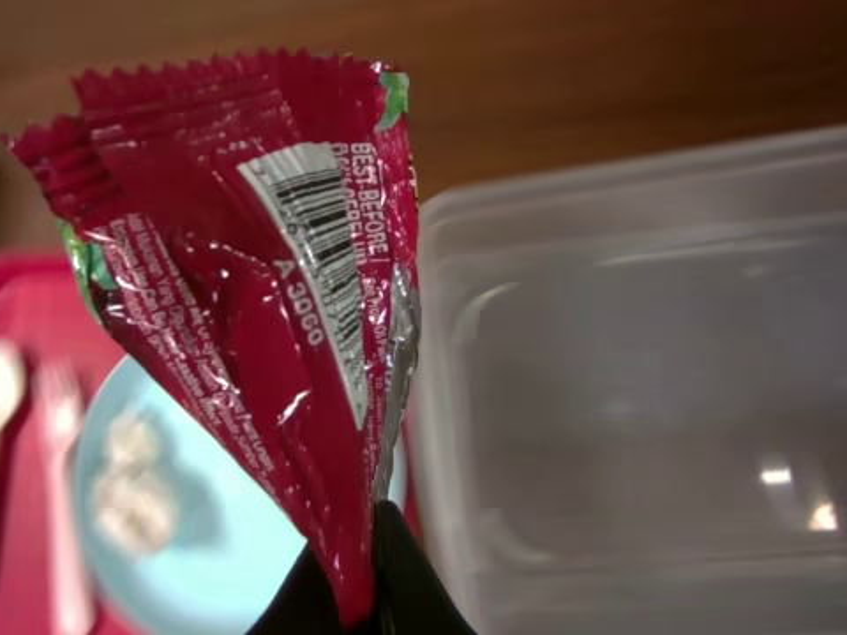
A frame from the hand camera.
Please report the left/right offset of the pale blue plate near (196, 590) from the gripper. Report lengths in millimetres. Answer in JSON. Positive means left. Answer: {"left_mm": 92}
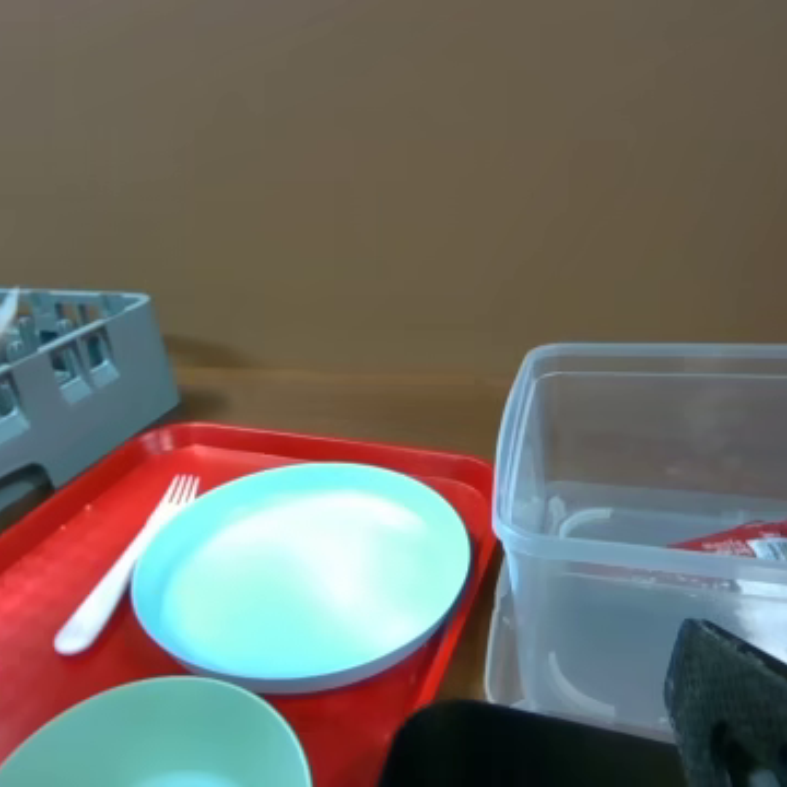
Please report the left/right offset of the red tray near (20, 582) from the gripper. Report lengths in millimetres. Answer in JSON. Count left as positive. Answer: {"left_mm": 187}
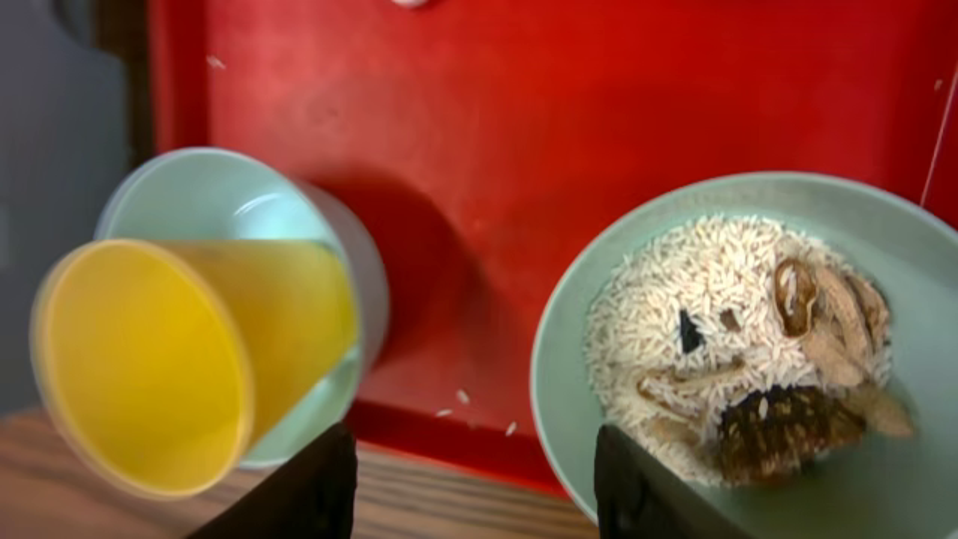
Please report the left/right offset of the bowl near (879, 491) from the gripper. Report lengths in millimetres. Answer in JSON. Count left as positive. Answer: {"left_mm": -124}
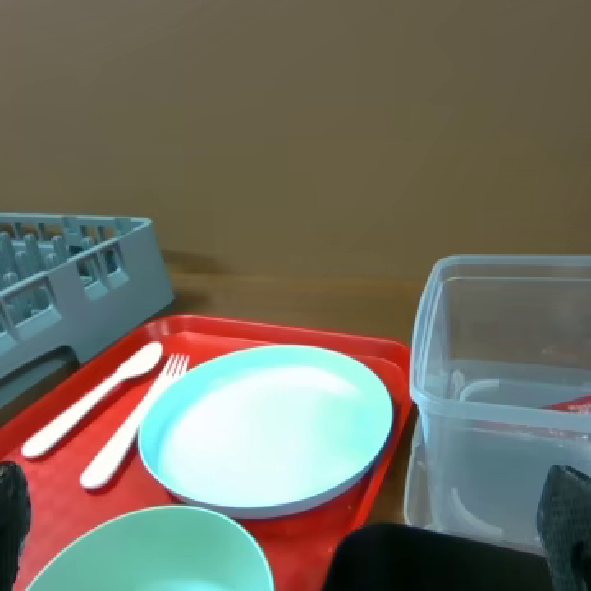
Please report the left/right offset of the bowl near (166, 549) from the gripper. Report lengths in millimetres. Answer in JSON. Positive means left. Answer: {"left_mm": 62}
